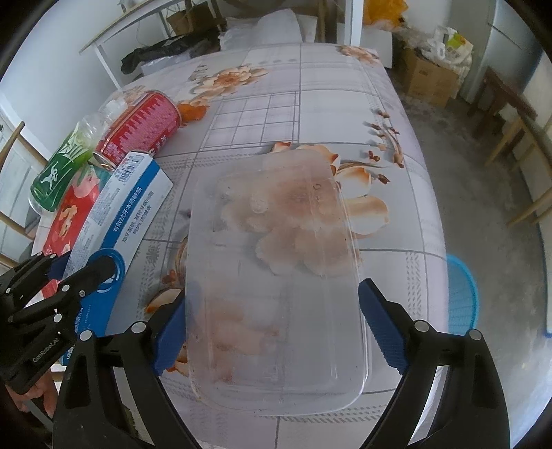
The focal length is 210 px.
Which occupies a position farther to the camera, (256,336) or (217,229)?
(217,229)

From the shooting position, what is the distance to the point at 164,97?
163mm

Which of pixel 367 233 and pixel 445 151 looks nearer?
pixel 367 233

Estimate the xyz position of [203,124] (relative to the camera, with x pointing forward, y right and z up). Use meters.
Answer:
(0.211, -0.088, 0.118)

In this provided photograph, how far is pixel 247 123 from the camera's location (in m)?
0.20

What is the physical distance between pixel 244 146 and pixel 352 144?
0.320ft

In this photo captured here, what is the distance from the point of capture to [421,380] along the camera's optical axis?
0.133ft

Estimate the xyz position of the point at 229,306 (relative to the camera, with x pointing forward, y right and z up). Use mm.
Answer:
(130, -33, -51)

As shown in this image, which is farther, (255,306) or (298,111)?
(298,111)

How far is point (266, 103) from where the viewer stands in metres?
0.21

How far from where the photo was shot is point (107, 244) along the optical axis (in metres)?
0.12

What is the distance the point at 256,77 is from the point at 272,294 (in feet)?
0.92

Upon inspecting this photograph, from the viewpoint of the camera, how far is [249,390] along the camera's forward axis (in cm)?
10.5

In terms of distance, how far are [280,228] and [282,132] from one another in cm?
9.8

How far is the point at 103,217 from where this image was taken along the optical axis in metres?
0.12

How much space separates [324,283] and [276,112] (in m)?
0.17

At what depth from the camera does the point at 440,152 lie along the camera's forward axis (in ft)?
2.37
